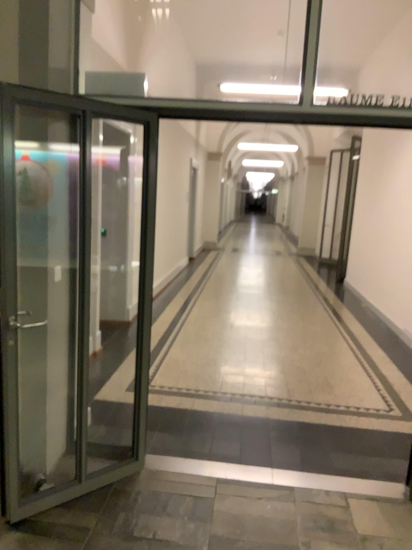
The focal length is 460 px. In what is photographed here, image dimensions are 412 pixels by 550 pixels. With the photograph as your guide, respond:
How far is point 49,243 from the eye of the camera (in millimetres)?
2498

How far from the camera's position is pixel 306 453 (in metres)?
3.08

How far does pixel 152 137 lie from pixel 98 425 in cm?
198

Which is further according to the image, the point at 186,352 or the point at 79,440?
the point at 186,352

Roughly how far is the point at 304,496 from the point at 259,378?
1.69m

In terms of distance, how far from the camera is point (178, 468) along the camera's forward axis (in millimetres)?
2826

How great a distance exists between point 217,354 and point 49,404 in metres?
2.34

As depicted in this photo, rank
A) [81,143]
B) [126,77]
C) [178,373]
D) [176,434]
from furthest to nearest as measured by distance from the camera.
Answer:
[178,373], [176,434], [126,77], [81,143]

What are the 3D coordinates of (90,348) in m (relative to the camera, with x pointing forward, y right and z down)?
(2.46, -0.61, 0.42)

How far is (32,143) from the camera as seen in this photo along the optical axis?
227 centimetres

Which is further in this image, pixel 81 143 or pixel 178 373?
pixel 178 373

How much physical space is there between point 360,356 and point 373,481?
222cm

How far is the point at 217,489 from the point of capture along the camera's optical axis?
8.71 feet

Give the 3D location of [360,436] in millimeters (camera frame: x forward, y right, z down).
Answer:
(3344, 1126, 1211)

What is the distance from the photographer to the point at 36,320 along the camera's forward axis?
249 centimetres

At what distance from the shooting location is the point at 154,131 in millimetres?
2490

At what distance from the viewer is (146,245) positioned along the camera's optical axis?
8.63 feet

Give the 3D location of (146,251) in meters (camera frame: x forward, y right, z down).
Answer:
(2.64, -0.34, -0.10)

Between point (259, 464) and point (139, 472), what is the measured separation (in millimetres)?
756

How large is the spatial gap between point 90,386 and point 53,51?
7.16 ft

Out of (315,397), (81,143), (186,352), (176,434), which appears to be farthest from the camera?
(186,352)

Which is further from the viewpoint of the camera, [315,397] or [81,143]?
[315,397]

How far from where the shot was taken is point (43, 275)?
98.5 inches
